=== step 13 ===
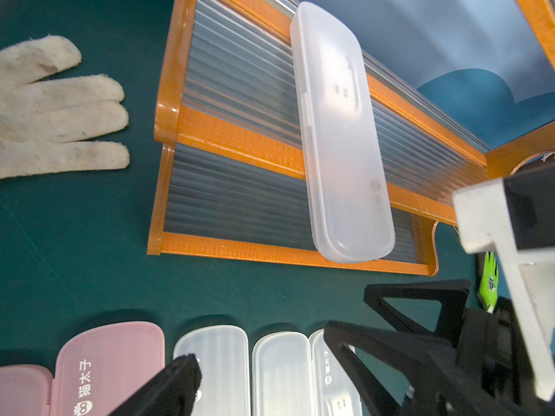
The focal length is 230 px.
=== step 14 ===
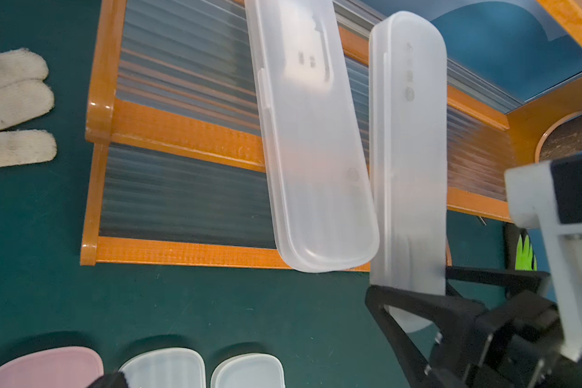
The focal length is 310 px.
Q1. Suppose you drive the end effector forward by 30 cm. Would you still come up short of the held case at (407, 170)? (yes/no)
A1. No.

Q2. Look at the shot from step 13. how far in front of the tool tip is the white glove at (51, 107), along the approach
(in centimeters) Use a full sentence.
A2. Along the tool axis, the white glove at (51, 107) sits beyond the tool tip by 18.1 cm.

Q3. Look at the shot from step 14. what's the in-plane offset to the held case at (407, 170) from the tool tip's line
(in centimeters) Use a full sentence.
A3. To center the held case at (407, 170) on the tool axis, the gripper moves 9.5 cm to the right and 0.6 cm up.

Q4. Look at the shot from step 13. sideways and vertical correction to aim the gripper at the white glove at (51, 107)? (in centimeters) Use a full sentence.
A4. To aim the arm at the white glove at (51, 107), jog it 24.3 cm to the left and 8.3 cm up.

